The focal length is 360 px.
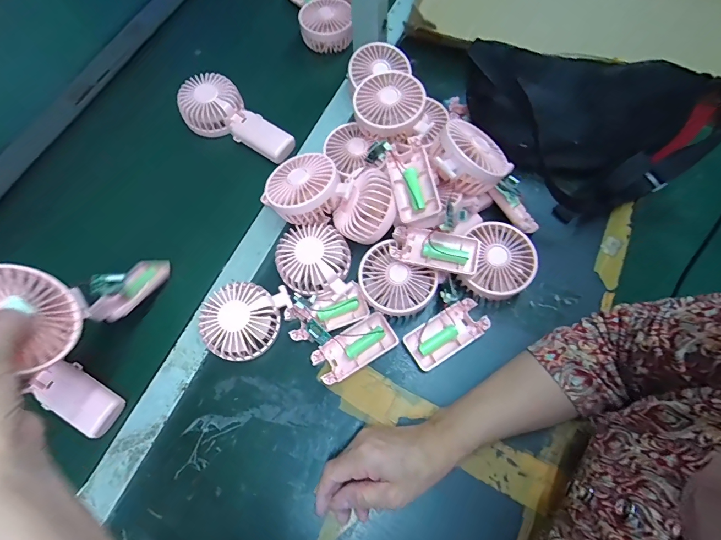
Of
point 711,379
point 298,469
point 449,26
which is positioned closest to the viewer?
point 711,379

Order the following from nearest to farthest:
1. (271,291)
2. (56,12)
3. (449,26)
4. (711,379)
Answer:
(711,379) → (271,291) → (56,12) → (449,26)

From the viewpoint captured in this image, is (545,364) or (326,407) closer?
(545,364)

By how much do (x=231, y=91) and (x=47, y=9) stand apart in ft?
2.034

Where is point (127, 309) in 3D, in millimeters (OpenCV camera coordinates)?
(-254, 43, 398)

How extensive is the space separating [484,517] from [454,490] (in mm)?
35

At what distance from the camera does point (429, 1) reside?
0.947 metres

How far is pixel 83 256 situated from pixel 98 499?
1.074 ft

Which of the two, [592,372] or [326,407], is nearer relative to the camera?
[592,372]

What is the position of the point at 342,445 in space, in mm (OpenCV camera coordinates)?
(-19, 186, 385)

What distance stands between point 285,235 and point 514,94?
32.1 cm

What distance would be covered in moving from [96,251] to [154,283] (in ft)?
0.582

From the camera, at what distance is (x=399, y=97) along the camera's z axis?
440mm

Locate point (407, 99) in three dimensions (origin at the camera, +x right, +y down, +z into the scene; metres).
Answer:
(0.057, -0.206, 0.439)

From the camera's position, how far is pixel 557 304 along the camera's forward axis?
1.395 feet

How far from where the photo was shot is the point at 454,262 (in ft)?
1.296

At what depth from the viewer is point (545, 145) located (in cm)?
46.0

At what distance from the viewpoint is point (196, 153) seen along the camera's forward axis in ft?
1.818

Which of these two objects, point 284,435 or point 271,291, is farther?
point 271,291

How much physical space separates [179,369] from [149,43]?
0.557 metres

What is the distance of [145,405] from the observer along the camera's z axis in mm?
402

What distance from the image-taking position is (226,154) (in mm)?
538

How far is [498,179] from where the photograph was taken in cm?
40.2
